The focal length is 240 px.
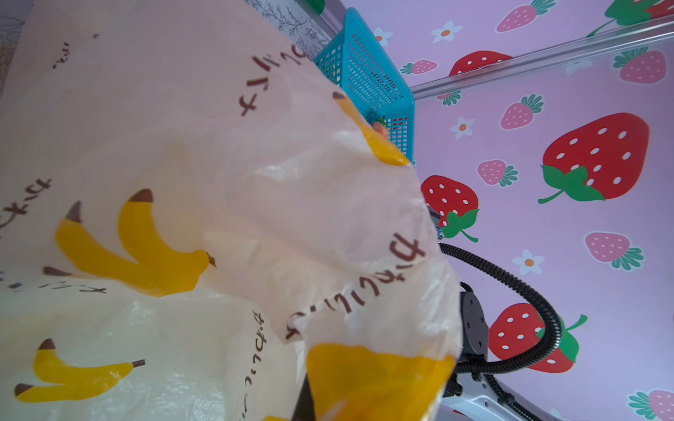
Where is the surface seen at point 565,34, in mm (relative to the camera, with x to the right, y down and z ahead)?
(537, -393, 531)

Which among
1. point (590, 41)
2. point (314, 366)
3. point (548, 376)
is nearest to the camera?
point (314, 366)

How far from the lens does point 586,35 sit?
0.533 metres

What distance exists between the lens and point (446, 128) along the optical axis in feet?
2.397

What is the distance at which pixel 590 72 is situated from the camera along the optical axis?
1.816 feet

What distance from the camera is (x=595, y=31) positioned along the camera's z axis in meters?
0.521

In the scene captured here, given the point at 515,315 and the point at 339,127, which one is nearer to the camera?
the point at 339,127

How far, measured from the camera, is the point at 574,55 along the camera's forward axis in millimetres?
556

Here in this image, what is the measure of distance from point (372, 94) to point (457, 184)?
1.226 ft

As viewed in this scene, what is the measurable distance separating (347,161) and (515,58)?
2.675 ft

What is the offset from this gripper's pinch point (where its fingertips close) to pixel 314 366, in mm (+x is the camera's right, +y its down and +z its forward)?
(-3, -12, -28)

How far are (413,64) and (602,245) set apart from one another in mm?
614

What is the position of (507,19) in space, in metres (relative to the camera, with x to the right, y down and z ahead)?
(0.379, -0.395, 0.494)

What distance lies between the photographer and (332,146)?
6.8cm

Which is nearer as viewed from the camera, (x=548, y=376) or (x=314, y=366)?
(x=314, y=366)

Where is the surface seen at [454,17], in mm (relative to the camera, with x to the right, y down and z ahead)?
(266, -396, 490)

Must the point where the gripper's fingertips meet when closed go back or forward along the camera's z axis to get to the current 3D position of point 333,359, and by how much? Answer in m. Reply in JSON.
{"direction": "back", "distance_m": 0.031}

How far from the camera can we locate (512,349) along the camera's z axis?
0.647 meters

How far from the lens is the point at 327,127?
68 millimetres

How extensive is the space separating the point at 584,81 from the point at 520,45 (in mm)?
170

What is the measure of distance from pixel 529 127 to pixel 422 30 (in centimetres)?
37.3

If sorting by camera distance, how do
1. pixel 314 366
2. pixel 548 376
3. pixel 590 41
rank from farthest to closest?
pixel 548 376, pixel 590 41, pixel 314 366

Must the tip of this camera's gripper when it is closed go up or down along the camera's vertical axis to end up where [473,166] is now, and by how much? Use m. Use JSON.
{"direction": "up", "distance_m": 0.199}

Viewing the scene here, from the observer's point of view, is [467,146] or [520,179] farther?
[467,146]

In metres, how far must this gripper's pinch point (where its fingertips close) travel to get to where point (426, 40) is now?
0.683

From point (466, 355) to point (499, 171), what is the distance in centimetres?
59.6

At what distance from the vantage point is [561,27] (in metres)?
0.511
